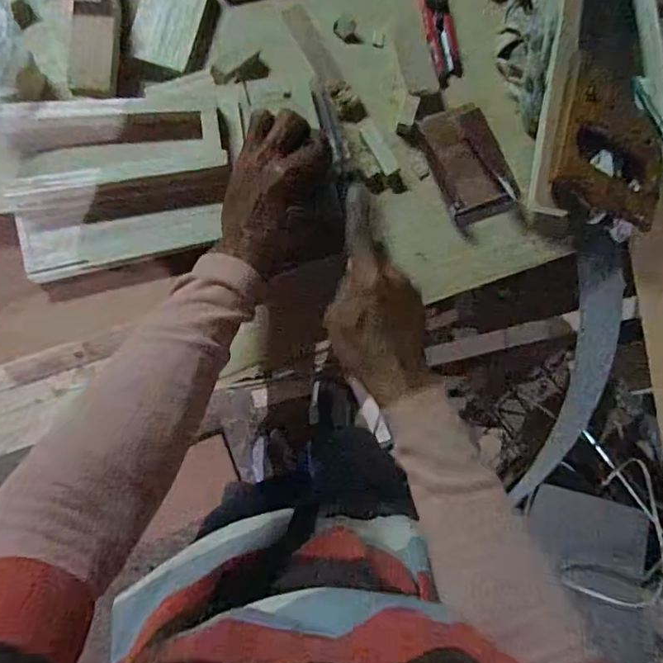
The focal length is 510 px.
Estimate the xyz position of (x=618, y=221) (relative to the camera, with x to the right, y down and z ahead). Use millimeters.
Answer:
(289, -111, 496)

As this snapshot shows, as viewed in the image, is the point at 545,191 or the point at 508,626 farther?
the point at 545,191

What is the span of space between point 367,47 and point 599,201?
0.906 ft

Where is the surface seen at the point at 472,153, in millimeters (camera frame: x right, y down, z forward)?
(138, -174, 481)

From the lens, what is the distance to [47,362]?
449 millimetres

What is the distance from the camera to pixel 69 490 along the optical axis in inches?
11.05

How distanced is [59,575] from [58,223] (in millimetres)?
280

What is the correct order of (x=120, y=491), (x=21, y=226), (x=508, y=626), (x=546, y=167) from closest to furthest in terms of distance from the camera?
(x=120, y=491) → (x=508, y=626) → (x=21, y=226) → (x=546, y=167)

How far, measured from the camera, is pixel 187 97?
0.443 m

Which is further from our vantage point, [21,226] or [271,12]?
[271,12]

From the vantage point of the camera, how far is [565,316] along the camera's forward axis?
53.2 centimetres

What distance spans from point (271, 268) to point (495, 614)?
0.289 meters

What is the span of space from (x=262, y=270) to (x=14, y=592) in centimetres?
24.7

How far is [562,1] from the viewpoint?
49.5 cm

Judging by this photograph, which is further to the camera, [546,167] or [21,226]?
[546,167]

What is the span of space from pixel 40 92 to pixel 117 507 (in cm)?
38.3

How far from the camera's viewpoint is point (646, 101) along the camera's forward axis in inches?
18.27

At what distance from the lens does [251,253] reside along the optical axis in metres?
0.395

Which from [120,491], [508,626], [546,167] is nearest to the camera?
[120,491]

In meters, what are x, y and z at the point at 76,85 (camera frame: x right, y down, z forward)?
(-0.221, -0.215, 0.440)

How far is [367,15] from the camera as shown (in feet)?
1.638

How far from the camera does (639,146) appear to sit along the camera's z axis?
0.467m

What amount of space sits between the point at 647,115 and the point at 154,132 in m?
0.453
